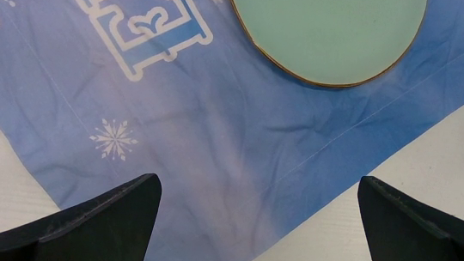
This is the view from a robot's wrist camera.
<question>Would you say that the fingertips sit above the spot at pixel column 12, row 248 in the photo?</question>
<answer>Yes</answer>
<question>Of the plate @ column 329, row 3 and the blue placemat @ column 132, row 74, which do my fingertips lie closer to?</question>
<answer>The blue placemat</answer>
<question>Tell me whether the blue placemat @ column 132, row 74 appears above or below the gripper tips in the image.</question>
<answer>Above</answer>
